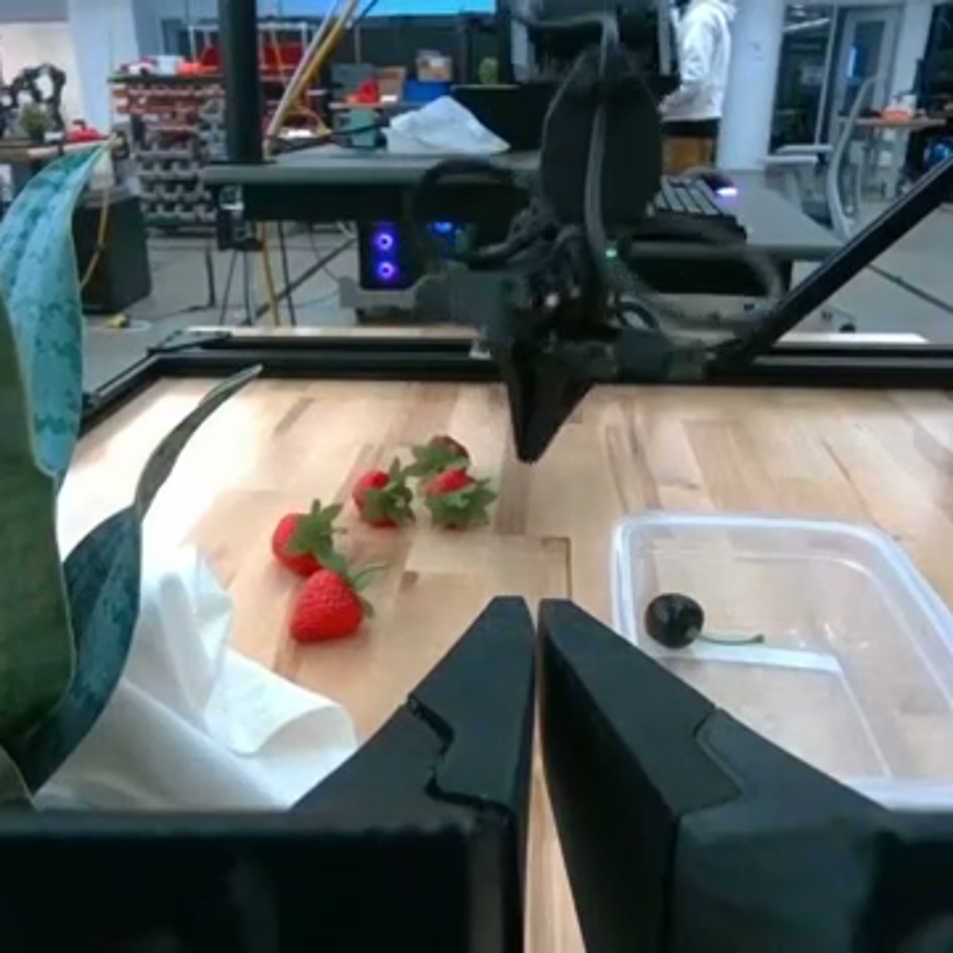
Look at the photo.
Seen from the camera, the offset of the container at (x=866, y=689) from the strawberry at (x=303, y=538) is 26.2 cm right, 6.1 cm down and 8.4 cm back.
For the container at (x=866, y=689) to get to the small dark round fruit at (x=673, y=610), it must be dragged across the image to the left.
